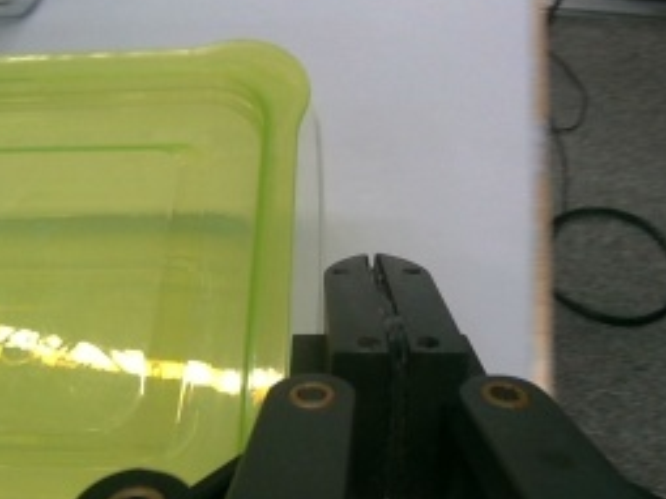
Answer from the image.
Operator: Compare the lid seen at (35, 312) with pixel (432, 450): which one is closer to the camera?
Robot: pixel (432, 450)
